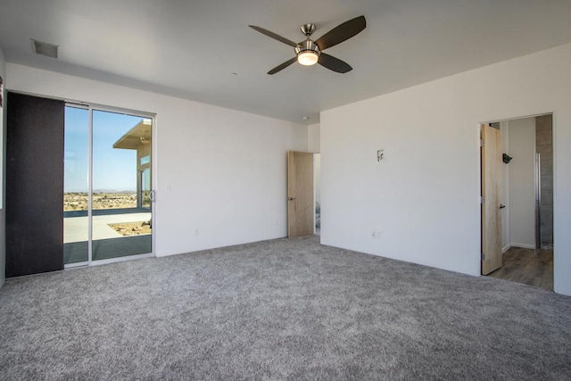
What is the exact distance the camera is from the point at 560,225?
9.93 ft

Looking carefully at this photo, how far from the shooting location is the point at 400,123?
174 inches

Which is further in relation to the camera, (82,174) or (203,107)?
(203,107)

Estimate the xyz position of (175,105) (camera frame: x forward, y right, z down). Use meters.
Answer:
(4.84, -2.02, -1.56)

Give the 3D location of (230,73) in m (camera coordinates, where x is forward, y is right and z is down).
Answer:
(3.73, -0.78, -1.66)

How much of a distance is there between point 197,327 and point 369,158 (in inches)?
152

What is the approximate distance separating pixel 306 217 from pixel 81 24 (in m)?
5.38

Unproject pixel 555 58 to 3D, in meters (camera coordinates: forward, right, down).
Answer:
(3.03, 3.10, -1.52)

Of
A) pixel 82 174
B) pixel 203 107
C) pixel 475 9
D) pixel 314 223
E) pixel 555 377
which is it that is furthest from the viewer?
pixel 314 223

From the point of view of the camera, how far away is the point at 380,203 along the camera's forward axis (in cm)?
470

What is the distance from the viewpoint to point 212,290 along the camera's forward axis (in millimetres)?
3170

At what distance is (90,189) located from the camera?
4.16m

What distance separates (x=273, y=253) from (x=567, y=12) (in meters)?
4.65

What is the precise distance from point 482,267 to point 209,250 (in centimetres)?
447

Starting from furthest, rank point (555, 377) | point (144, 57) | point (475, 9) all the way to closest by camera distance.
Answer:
point (144, 57), point (475, 9), point (555, 377)

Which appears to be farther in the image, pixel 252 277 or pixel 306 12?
pixel 252 277

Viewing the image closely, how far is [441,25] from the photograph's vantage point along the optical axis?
258cm

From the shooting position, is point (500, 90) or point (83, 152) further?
point (83, 152)

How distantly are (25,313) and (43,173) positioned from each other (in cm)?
207

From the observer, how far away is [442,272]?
379 centimetres

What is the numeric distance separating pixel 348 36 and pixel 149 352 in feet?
9.92

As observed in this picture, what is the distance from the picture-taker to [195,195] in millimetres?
5094

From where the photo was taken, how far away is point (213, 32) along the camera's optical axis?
107 inches
